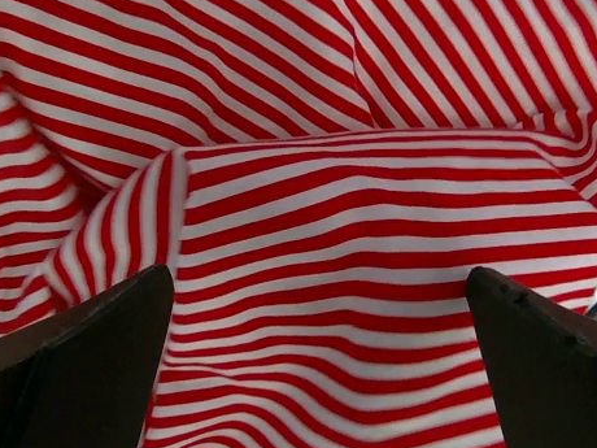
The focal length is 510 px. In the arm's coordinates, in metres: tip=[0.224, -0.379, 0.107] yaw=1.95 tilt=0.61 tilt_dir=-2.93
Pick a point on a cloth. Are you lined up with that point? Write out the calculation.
Cloth: at (321, 121)
Where the gripper would land, going straight down: (318, 261)
Gap right in the image ≈ 0.006 m
Gap up in the image ≈ 0.041 m
Image right, in the arm's axes = (cos(yaw), sin(yaw)) = (cos(1.95), sin(1.95)) = (-0.370, 0.929)
Image up, in the arm's axes = (-sin(yaw), cos(yaw)) = (-0.929, -0.370)
Move = gap right × image right + gap up × image up = 0.006 × (-0.370, 0.929) + 0.041 × (-0.929, -0.370) = (-0.040, -0.010) m
New position = tip + move = (0.224, -0.379) + (-0.040, -0.010) = (0.184, -0.389) m
Length of the move = √((-0.040)² + (-0.010)²) = 0.041 m
Lined up (within 0.02 m)? 0.041 ≥ 0.02, so no
